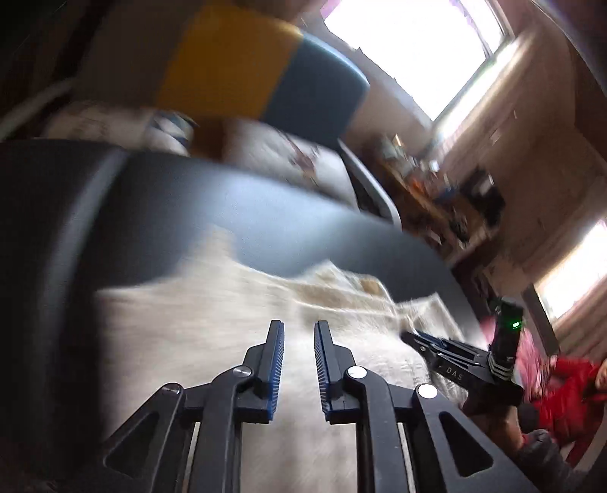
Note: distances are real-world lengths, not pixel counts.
The distance of pixel (170, 234) from pixel (236, 112) is about 66.3 cm.
Relative to the camera, pixel (236, 112) sits at a depth of 65.6 cm.
Pixel (130, 210) and pixel (387, 274) are 39.2 cm apart.
